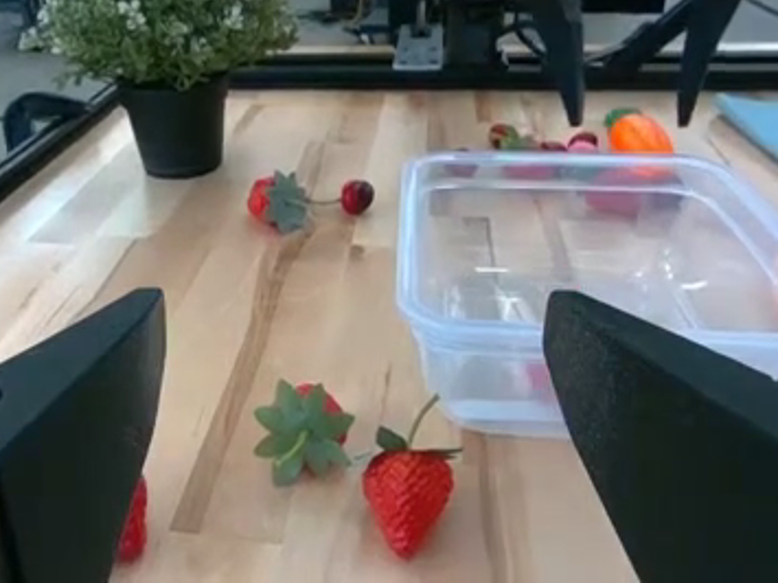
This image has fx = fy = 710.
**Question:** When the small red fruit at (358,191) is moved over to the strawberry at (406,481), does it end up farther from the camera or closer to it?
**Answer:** Closer

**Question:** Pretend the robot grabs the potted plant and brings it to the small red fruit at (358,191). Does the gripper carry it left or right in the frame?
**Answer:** Right

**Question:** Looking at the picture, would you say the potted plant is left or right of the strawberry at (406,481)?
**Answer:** Left

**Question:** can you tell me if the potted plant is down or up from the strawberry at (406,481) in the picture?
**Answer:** Up

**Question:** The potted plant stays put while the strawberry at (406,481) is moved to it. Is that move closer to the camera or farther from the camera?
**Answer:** Farther

